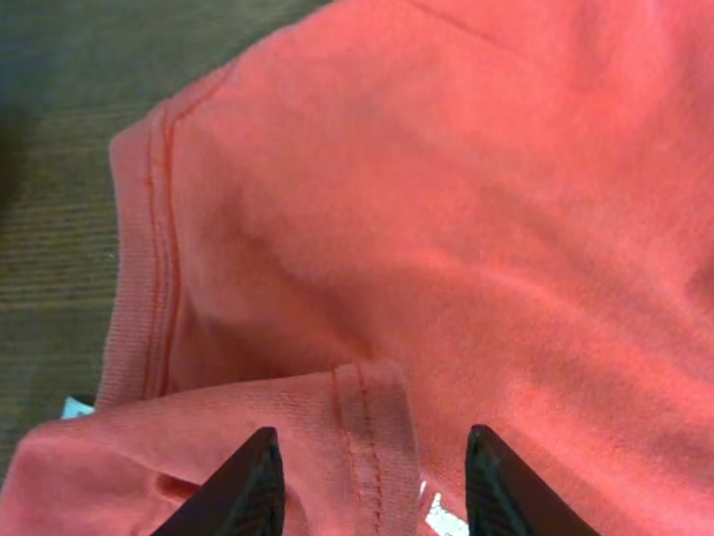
Question: If I'm looking through this camera, how far away is the surface at column 229, row 210 (centimetres)? Format: JSON
Answer: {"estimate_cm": 15.0}

Question: What's the camera's distance to the surface at column 119, row 189 (centimetres)? Format: JSON
Answer: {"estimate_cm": 16.3}

Question: depth from camera for the surface at column 703, row 366
Give it in centimetres. Format: JSON
Answer: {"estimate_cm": 11.6}

Question: Which is at a greater distance from the camera, the surface at column 234, row 502 or the surface at column 190, row 210? Format: JSON
Answer: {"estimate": "surface at column 190, row 210"}

Question: Calculate the distance from the surface at column 161, row 150 to the surface at column 234, row 502. Give it in centimetres. Format: JSON
Answer: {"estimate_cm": 11.8}

Question: Pick the farther one: the surface at column 161, row 150 or the surface at column 198, row 436. Format: JSON
Answer: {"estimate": "surface at column 161, row 150"}

